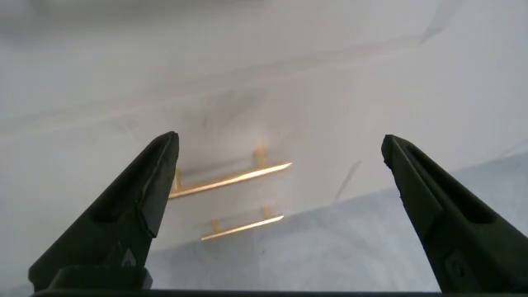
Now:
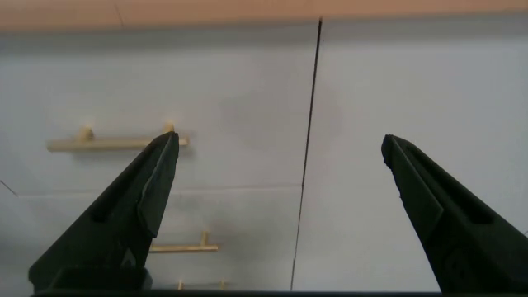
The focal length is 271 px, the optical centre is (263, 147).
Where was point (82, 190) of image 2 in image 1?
[71, 124]
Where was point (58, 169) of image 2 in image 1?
[20, 88]
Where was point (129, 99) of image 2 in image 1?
out of view
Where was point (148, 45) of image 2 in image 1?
out of view
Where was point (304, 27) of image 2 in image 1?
out of view
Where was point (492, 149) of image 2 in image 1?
out of view
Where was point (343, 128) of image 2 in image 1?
out of view
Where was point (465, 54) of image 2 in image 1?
out of view
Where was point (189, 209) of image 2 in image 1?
[231, 128]
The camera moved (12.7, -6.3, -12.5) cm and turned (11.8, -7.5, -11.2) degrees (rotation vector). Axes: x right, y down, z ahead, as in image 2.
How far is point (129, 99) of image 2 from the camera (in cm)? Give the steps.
Match in image 1: out of view, so can't triangulate
Estimated depth ≈ 28.7 cm
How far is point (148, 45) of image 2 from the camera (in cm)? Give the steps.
Match in image 1: out of view, so can't triangulate
Estimated depth ≈ 24.5 cm
